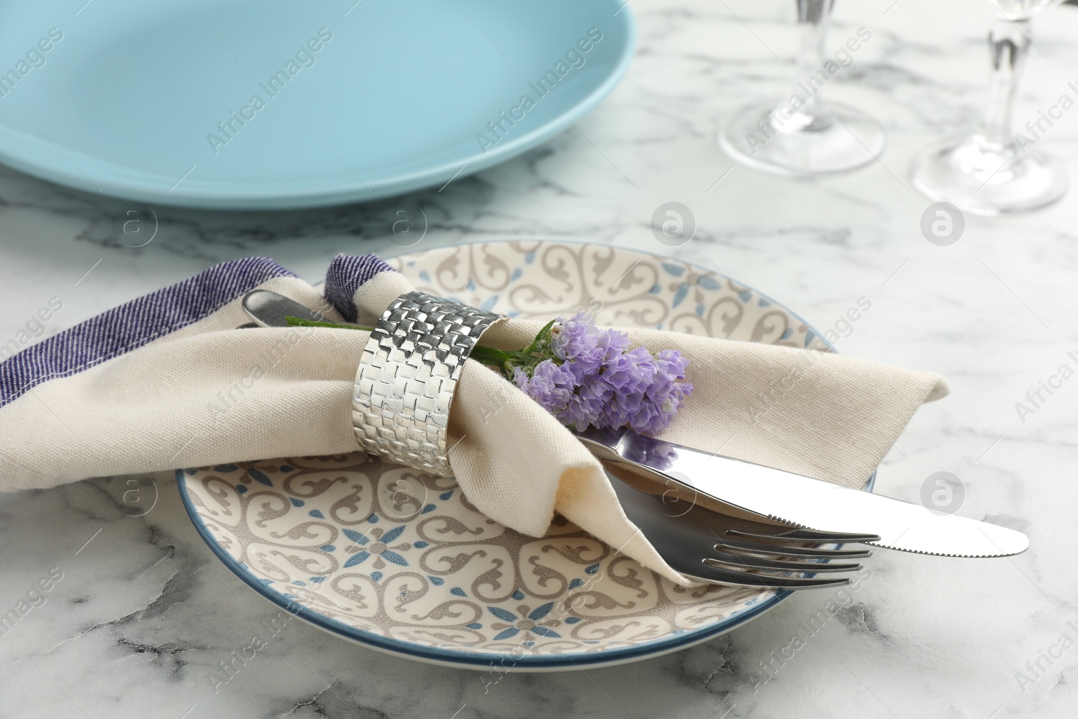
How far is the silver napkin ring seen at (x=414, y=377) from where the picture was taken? Maybe 42.5 centimetres.
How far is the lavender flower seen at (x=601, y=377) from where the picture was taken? Maybe 43.3 centimetres.
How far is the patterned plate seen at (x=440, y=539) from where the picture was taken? Maybe 42.5 centimetres.
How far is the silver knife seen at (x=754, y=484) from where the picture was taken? Maybe 41.3 centimetres.
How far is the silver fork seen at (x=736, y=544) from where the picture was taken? Maybe 40.0 centimetres.
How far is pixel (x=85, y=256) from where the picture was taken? Maybe 56.7 centimetres.
